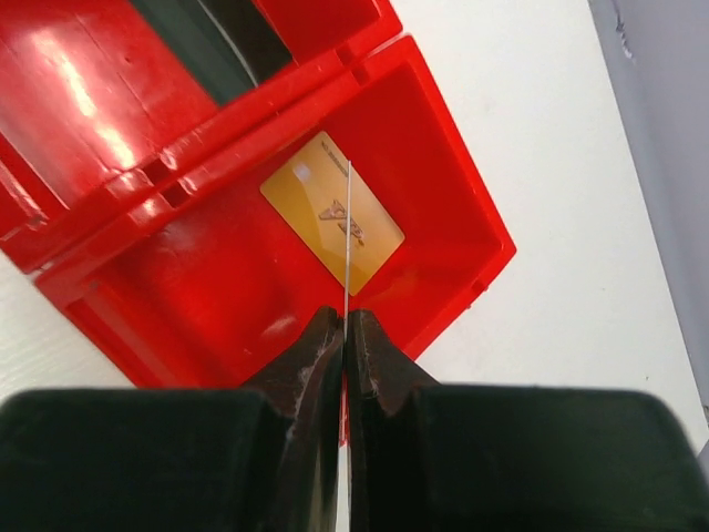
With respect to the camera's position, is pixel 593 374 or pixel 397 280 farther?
pixel 593 374

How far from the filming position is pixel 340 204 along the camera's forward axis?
0.832ft

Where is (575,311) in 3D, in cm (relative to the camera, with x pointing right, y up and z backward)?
(19.2, -4.2, -37.1)

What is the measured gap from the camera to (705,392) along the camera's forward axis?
48.3cm

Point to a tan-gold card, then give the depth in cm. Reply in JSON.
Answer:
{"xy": [317, 205], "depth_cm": 24.7}

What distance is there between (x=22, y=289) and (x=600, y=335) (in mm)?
424

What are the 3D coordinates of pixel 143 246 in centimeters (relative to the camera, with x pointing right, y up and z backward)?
(-10.0, 0.8, -20.8)

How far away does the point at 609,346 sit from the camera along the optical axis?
39.7 cm

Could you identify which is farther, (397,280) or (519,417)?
(397,280)

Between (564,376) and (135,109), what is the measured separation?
1.205 feet

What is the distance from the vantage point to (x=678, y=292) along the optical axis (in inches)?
17.86

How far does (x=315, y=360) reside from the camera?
0.093 m

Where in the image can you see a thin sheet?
(347, 297)

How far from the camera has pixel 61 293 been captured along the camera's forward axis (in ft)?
0.529

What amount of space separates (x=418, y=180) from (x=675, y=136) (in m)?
0.329

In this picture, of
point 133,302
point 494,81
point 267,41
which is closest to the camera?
point 133,302

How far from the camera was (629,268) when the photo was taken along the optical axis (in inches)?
16.07

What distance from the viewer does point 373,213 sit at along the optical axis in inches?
10.42

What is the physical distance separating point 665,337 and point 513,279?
235 millimetres
